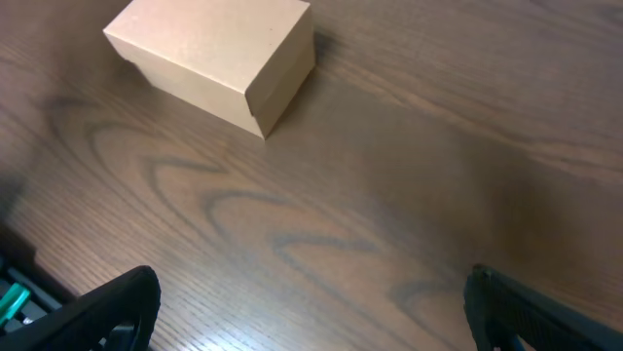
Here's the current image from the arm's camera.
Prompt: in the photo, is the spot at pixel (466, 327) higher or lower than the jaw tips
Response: The spot at pixel (466, 327) is lower in the photo.

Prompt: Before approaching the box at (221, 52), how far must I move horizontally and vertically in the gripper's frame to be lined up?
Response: Move the gripper 9cm to the left and 5cm up.

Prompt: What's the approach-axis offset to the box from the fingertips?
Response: Looks like 27cm.

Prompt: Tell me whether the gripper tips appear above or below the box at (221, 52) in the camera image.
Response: The gripper tips appear below the box at (221, 52) in the camera image.

